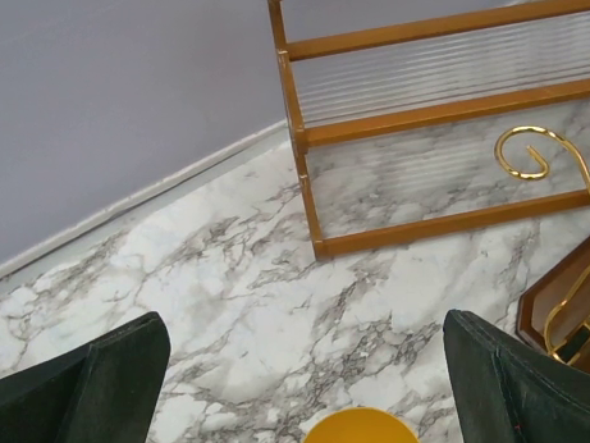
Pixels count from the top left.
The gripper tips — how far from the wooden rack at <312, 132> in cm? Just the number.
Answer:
35.0
